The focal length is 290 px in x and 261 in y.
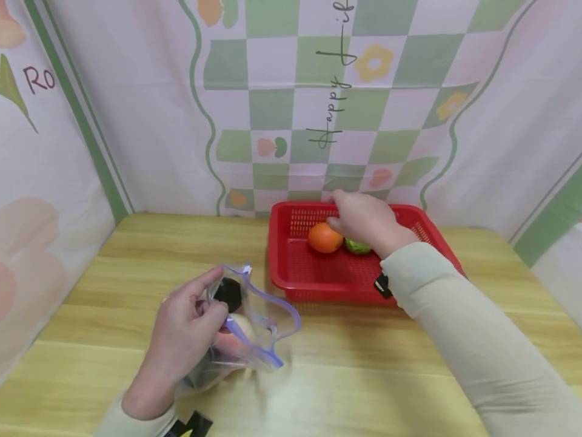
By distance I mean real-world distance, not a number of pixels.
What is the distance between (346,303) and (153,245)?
475 millimetres

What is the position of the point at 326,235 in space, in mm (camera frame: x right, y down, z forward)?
(77, 41, 660)

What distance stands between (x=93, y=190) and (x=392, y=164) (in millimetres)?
663

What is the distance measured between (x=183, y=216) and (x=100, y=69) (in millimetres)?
429

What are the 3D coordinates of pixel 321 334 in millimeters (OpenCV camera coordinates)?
(55, 238, 546)

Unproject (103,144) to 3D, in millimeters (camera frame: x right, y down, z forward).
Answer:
(-431, -190, 623)

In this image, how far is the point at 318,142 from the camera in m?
0.623

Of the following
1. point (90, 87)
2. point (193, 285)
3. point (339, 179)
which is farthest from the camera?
point (339, 179)

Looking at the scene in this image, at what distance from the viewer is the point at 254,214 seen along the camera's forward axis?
31.41 inches

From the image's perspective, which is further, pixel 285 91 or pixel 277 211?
pixel 277 211

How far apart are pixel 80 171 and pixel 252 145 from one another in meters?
0.356

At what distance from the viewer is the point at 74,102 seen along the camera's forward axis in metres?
0.542

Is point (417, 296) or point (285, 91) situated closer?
point (417, 296)

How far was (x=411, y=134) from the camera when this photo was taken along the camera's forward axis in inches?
23.90

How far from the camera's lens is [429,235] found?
64.1 cm

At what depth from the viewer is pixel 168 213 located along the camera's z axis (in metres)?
0.794

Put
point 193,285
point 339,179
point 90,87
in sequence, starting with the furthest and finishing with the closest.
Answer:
point 339,179, point 90,87, point 193,285

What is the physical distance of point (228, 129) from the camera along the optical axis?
594mm

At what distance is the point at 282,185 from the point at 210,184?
0.182 metres

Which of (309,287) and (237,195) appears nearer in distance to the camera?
(309,287)

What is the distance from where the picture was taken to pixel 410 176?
0.706m

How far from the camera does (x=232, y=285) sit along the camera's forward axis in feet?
1.563

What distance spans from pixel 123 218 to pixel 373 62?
0.715 meters
